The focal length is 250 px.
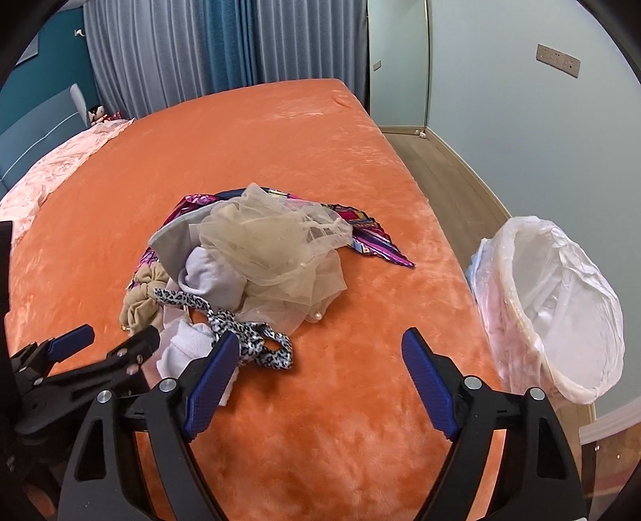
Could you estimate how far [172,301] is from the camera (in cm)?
18.5

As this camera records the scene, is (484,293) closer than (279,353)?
No

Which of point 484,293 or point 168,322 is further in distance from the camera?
point 484,293

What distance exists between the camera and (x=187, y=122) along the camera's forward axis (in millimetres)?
720

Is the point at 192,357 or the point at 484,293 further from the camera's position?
the point at 484,293

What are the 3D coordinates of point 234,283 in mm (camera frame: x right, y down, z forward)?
(-71, 11, 193)

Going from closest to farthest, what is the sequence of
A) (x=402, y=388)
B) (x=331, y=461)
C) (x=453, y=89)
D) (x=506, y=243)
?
(x=331, y=461) < (x=402, y=388) < (x=506, y=243) < (x=453, y=89)

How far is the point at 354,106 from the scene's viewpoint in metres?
0.64

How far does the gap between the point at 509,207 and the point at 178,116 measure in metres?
1.65

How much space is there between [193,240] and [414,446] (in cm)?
23.5

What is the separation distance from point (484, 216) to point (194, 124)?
1.35m

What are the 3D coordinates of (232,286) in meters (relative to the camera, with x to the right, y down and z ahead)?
(-0.073, 0.014, 0.193)

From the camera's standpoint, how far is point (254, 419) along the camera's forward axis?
0.16 m

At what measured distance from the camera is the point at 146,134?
0.74 m

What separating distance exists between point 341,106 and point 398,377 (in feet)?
2.44

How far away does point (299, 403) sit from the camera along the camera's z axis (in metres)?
0.17

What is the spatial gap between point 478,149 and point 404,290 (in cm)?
141.2

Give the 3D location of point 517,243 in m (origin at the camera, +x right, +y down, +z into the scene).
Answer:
(0.259, -0.035, 0.256)

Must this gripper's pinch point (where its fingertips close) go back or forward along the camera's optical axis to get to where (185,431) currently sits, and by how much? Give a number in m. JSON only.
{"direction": "back", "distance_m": 0.078}

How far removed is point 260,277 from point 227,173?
303mm

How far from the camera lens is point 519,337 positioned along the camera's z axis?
0.524 feet

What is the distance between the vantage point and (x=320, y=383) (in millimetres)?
177

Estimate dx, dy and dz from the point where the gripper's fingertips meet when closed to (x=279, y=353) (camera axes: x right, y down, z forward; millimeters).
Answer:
(-35, 29, 55)

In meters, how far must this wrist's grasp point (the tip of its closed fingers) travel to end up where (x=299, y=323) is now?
0.07

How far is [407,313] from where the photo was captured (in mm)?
213

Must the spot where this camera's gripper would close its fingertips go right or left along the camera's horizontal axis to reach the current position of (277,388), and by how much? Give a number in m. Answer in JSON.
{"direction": "left", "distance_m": 0.036}

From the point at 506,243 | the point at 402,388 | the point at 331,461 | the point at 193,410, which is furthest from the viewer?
the point at 506,243
